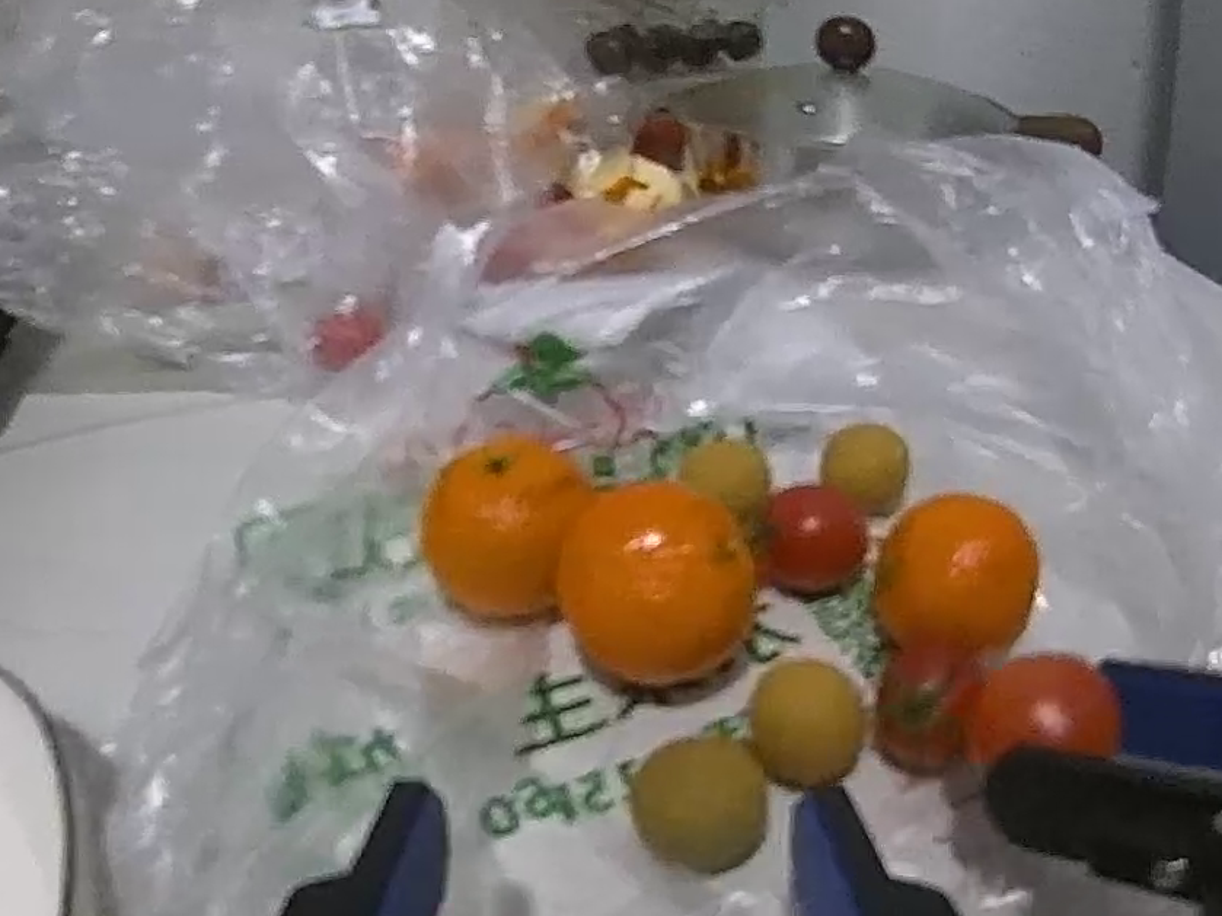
gripper aperture needed for the orange located at (654, 561)? Give it in centimetres. A rough figure will do.
Answer:
4
Quick one: the orange located at (654, 561) or the plastic bag located at (217, 121), which is farther out from the camera?
Answer:
plastic bag
Distance between the plastic bag located at (217, 121) and the orange located at (654, 561) please
Give it in centimetres. A rough figure will do.
Answer:
25
